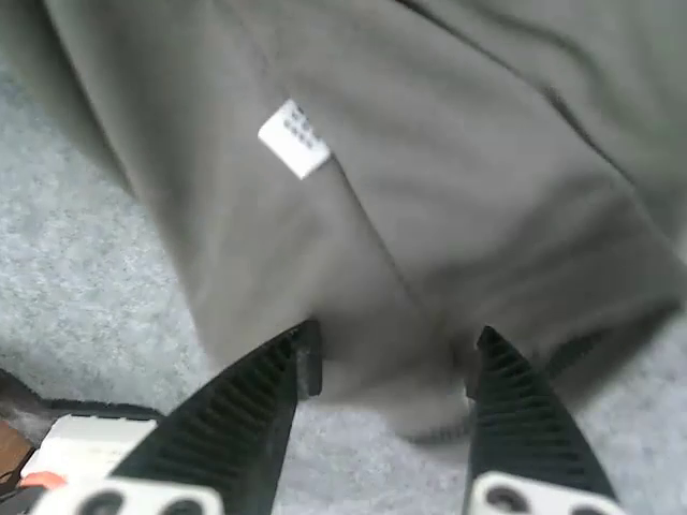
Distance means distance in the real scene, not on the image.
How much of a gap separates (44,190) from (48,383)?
0.112 m

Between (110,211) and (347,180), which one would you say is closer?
(347,180)

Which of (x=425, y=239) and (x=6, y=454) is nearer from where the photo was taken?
(x=425, y=239)

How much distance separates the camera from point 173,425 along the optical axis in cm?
8.9

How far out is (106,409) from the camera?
24.5 cm

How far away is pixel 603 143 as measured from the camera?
134 millimetres

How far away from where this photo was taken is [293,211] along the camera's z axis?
155 mm

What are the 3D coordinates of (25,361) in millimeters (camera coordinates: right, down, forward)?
(-158, 50, 233)

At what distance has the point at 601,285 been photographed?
0.501 feet

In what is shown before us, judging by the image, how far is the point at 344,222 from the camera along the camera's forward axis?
153 mm

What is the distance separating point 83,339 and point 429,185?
0.574 ft

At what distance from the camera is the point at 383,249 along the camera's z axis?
0.155 meters

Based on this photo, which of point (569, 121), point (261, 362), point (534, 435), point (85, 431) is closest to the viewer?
point (534, 435)

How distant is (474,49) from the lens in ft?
0.415

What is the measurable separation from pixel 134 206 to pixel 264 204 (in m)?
0.058

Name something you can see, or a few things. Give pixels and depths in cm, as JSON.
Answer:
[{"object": "small white tag", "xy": [292, 138], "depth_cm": 14.4}]

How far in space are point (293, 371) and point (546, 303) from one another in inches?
3.43

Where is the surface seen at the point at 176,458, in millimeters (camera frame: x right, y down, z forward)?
(-30, 34, 82)
